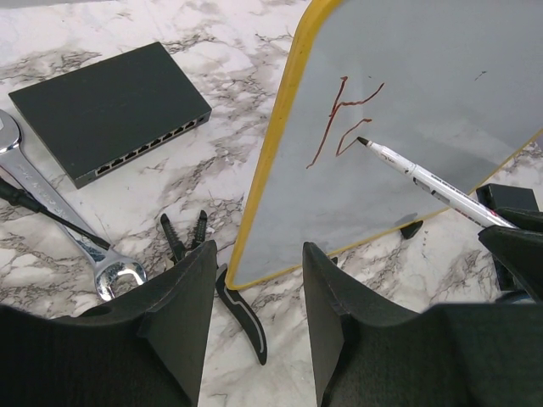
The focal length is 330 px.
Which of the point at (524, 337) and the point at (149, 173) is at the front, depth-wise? The point at (524, 337)
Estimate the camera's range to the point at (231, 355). 32.0 cm
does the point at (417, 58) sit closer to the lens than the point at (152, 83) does Yes
